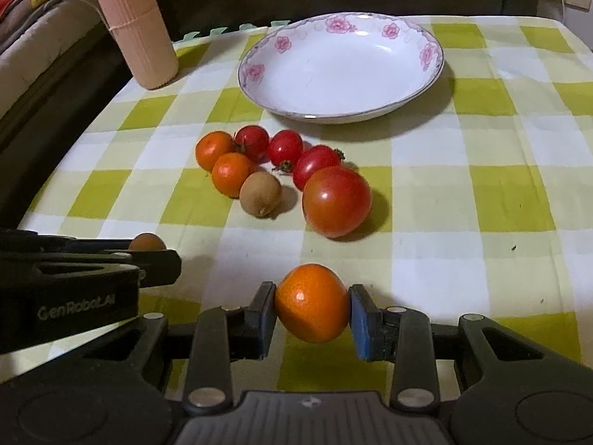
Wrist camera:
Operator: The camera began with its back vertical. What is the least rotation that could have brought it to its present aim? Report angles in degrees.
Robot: 54°
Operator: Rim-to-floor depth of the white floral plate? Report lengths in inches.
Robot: 1.1 in
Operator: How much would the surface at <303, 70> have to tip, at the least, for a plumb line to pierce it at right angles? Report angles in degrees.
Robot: 6°
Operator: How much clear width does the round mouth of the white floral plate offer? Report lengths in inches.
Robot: 6.8 in
